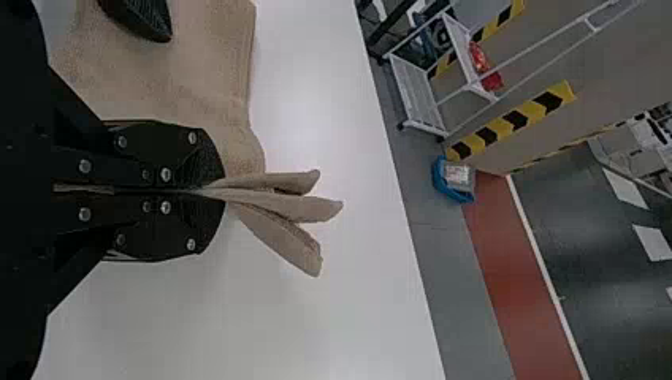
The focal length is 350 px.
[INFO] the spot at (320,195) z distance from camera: 0.408 metres
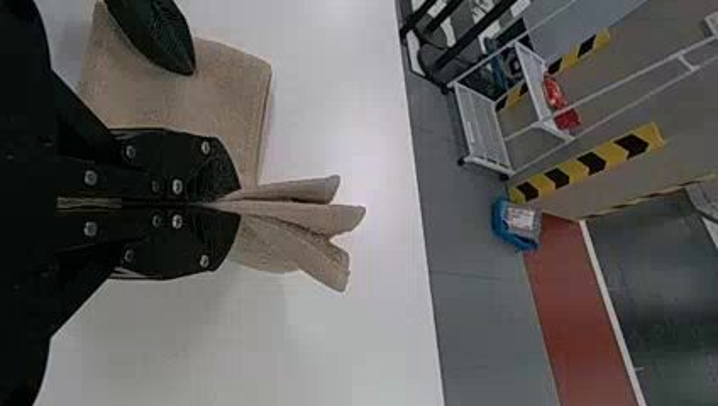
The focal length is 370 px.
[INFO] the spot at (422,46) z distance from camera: 2.319 metres
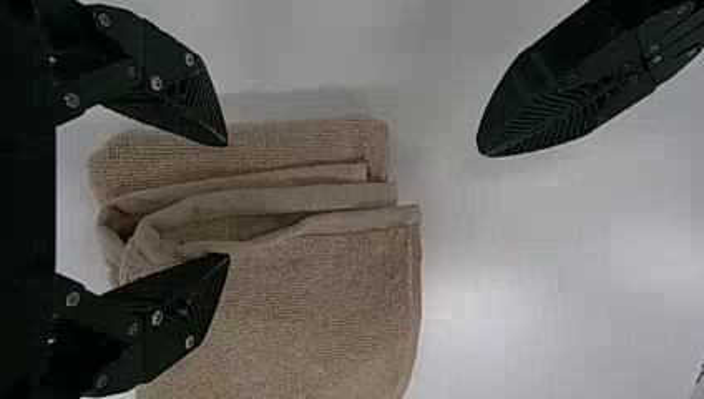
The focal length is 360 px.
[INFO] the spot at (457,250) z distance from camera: 0.295 metres
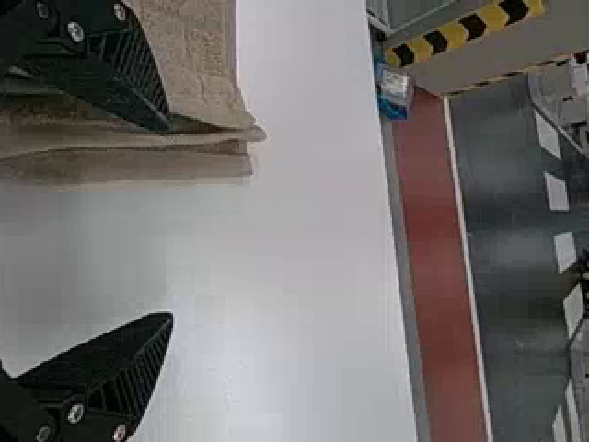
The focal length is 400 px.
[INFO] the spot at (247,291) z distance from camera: 0.271 metres
